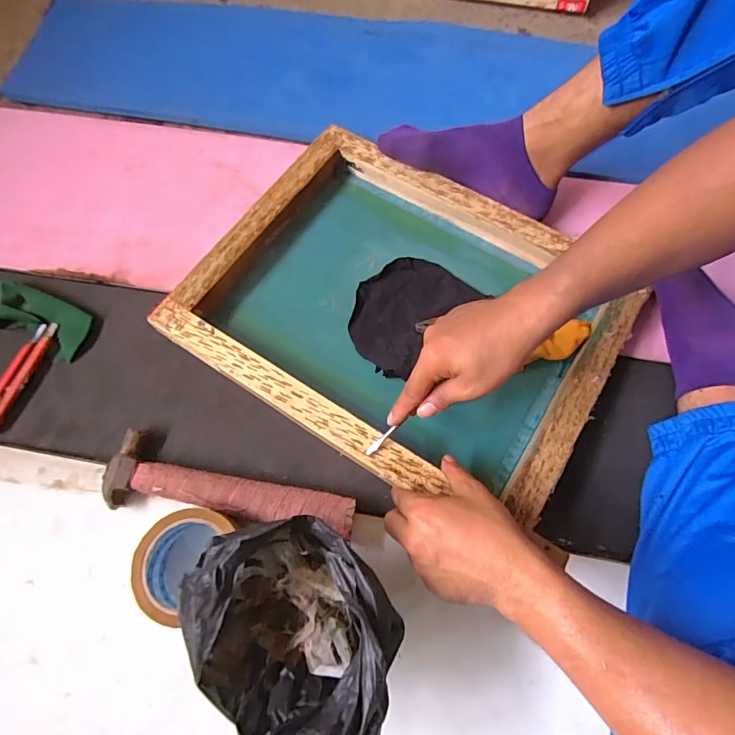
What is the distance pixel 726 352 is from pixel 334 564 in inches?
18.11

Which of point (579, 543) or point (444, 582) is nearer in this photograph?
point (444, 582)

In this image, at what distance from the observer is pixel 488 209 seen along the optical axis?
565 millimetres

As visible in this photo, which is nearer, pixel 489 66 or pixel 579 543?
pixel 579 543

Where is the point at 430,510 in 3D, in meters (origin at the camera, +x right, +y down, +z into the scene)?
(0.053, 0.121, 0.373)

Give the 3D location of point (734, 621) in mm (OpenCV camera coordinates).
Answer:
(280, 193, 335)

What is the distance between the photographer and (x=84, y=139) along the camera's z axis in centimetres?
64.3

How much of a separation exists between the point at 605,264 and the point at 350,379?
28.4 centimetres

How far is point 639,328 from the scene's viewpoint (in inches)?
21.03

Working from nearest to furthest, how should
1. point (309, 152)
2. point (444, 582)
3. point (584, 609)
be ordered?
point (584, 609) < point (444, 582) < point (309, 152)

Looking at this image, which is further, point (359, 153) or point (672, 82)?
point (359, 153)

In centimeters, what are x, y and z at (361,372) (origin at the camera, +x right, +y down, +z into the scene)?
(-0.8, 0.6, 51.7)

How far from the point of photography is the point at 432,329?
1.333 feet

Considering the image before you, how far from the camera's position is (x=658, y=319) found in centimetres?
52.6

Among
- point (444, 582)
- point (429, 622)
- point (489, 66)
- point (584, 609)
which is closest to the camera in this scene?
point (584, 609)

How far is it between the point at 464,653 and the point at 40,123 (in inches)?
34.54

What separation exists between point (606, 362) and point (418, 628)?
0.343m

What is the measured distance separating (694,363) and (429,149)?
1.316ft

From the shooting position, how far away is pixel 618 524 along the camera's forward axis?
474 mm

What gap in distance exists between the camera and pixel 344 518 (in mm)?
435

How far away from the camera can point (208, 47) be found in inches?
29.49

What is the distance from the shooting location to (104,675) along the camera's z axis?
0.407m

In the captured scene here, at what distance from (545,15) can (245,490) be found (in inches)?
35.31
